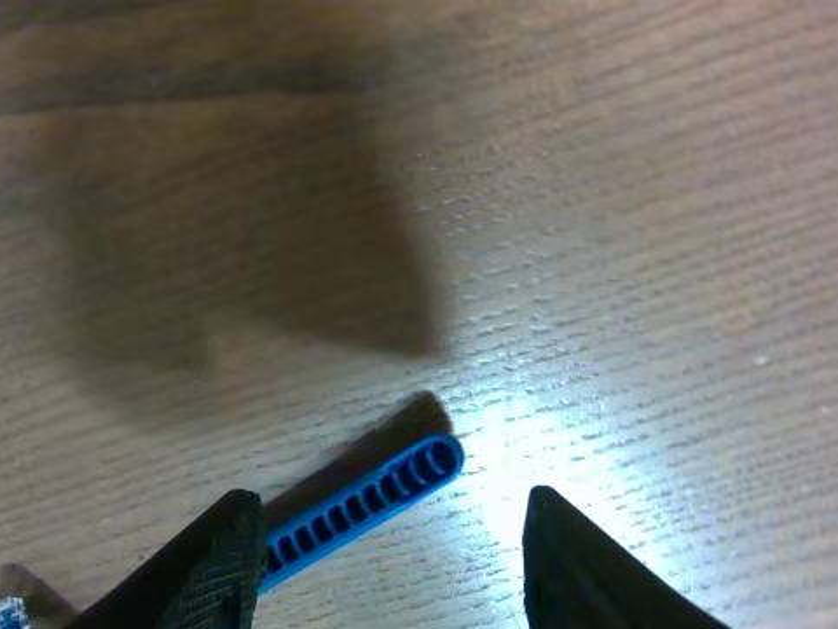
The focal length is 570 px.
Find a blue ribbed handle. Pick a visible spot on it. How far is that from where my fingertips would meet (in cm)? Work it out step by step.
Where the fingertips would meet: pixel (374, 517), depth ~ 9.5 cm
Blue ribbed handle: pixel (423, 465), depth ~ 12.4 cm
Forward = object depth - fingertip depth = 12.4 - 9.5 = 2.9 cm
Right of the fingertips ~ 1.0 cm
Down from the fingertips ~ -0.1 cm
Straight-line distance = sqrt(forward**2 + right**2 + down**2) = sqrt(2.9**2 + 1.0**2 + (-0.1)**2) = 3.1 cm
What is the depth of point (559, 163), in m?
0.114
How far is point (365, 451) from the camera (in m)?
0.128
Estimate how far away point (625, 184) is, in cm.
11.6
